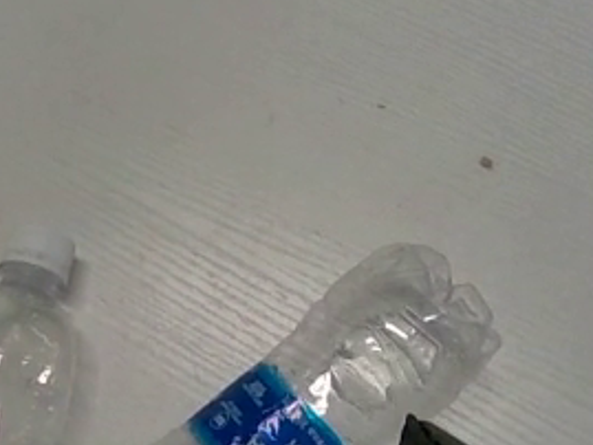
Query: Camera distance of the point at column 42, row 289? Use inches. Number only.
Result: 15.0
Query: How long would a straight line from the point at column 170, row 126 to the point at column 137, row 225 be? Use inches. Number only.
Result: 2.1
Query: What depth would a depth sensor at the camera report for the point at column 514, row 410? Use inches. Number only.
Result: 15.0
